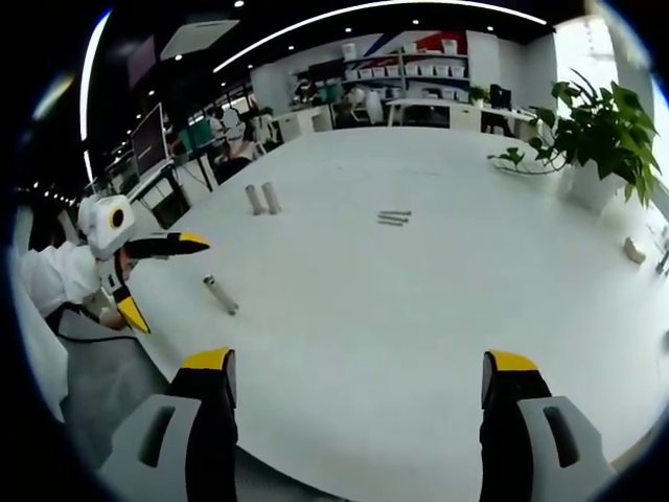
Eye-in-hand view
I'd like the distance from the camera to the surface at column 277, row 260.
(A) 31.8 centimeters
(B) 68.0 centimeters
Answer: A
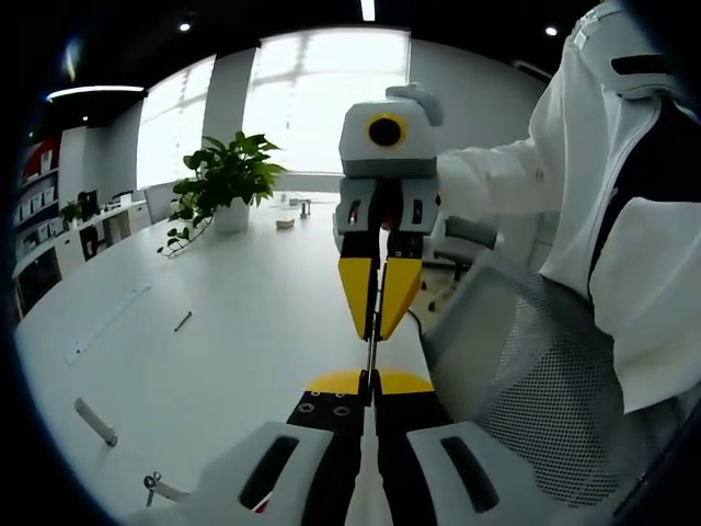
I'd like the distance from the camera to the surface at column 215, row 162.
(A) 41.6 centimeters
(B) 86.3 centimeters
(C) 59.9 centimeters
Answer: C
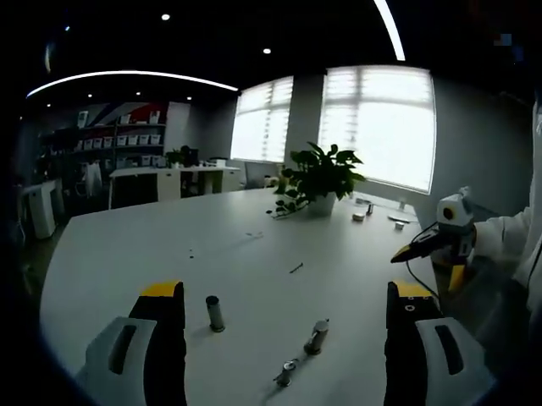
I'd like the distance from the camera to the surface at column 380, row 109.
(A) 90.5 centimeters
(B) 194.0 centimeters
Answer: B
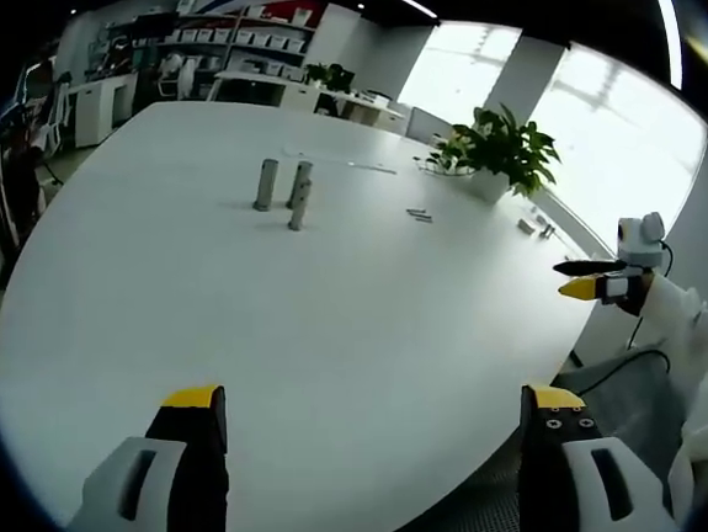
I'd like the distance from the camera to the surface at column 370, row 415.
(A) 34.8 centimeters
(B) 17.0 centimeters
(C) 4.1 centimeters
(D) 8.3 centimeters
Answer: B
